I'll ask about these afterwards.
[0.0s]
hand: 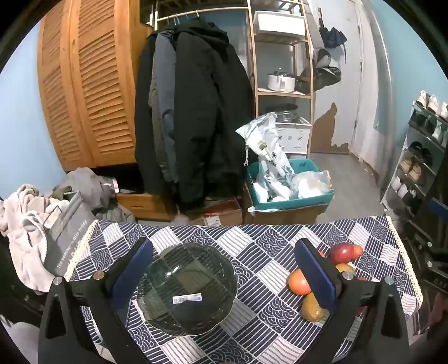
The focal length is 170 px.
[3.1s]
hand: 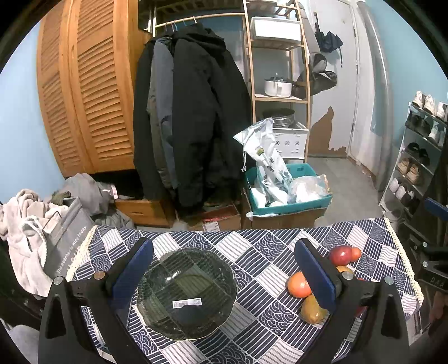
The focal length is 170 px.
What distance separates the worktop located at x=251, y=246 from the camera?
Approximately 445mm.
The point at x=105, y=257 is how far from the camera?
Approximately 432mm.
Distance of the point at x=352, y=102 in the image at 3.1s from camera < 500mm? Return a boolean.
False
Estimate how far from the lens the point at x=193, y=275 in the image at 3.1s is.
Approximately 405mm.
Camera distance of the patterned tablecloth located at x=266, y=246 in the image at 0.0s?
Approximately 436mm.
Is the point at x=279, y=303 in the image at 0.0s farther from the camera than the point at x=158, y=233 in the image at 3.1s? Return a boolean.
False
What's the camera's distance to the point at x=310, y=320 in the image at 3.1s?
Approximately 237mm.
